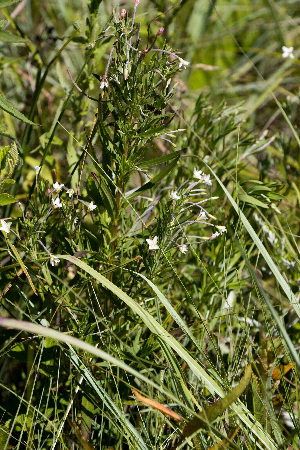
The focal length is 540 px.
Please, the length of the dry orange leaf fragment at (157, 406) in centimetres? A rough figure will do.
About 4cm
